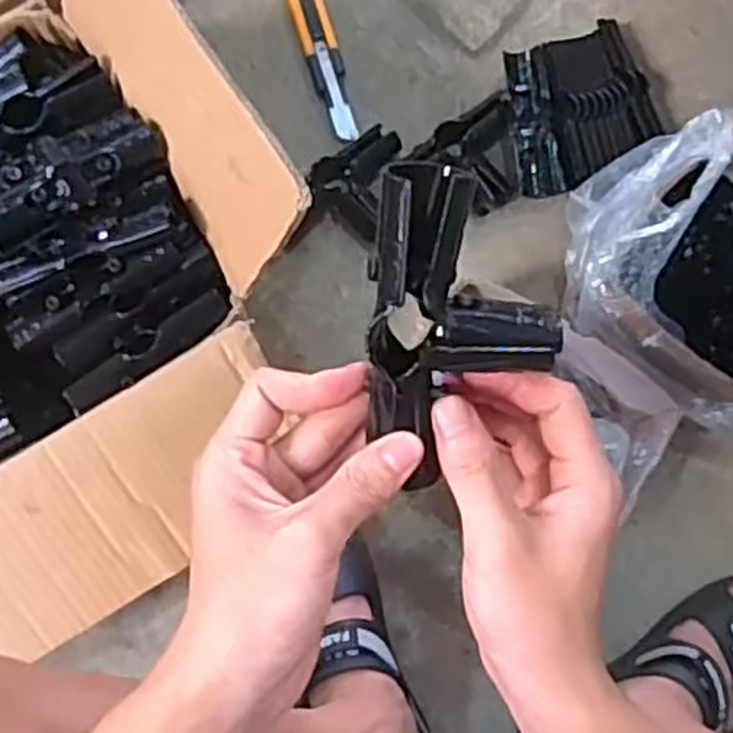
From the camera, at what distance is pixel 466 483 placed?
0.369 m

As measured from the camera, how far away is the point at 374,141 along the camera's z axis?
0.803 meters

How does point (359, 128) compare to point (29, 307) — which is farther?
point (359, 128)

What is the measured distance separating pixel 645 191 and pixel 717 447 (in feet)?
0.783

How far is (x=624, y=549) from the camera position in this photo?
0.781 metres

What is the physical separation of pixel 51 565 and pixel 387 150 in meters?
0.434

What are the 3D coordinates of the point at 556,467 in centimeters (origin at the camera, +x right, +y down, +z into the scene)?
(8.1, 4.3, 38.7)

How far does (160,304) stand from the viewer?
66.7 cm

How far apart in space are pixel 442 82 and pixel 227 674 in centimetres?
63.1

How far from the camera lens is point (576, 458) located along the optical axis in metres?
0.381

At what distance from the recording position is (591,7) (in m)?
0.860

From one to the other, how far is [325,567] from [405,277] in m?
0.115

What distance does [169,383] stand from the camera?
2.182 ft

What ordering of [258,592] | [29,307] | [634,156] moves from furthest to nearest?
[634,156] > [29,307] > [258,592]

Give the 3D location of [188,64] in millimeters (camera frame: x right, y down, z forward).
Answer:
(-112, -189, 582)

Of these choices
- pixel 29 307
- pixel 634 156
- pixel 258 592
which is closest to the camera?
pixel 258 592

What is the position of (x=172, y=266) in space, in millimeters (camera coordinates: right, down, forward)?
(-138, -71, 658)

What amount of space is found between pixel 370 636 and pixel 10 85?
485 mm

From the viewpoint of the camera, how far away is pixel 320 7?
2.769 feet

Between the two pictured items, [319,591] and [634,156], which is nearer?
[319,591]

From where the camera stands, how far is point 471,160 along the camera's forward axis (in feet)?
2.664

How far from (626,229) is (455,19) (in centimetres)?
27.5

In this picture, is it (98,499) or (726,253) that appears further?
(726,253)
